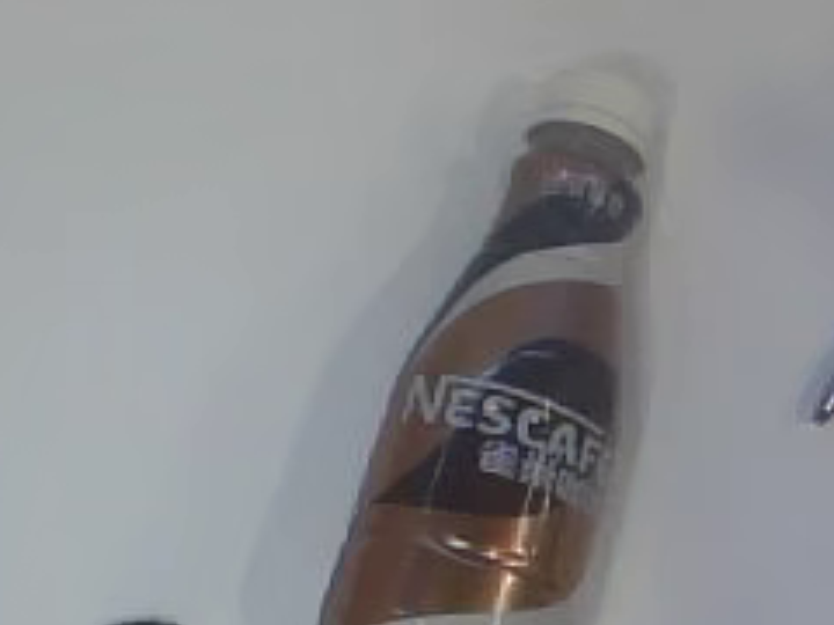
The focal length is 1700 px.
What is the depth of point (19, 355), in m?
0.46
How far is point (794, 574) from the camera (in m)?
0.44
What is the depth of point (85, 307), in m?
0.46
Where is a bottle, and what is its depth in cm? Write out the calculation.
Pixel: (460, 592)
Edge pixels: (416, 349), (624, 416)
Span in the image = √((624 - 416)² + (416 - 349)²) = 219 px
Real span ≈ 5.3 cm
Depth = focal length · real span / span in the image = 1700 · 5.3 / 219 = 41.1 cm
